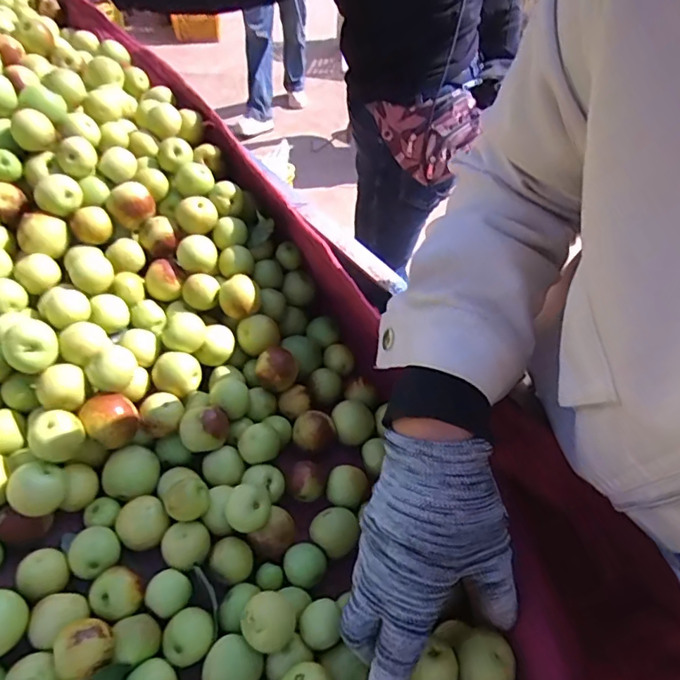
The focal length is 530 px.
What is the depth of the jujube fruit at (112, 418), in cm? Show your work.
Edges: (78, 418), (139, 418)
Actual span: about 4.5 cm
Span in the image = 139 - 78 = 61 px
Distance from the camera = focal length * actual span / span in the image = 530 * 4.5 / 61 = 39.1 cm
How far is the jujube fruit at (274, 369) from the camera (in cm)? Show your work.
Edges: (276, 346), (276, 393)
Actual span: about 3.9 cm
Span in the image = 393 - 346 = 47 px
Distance from the camera = focal length * actual span / span in the image = 530 * 3.9 / 47 = 44.0 cm
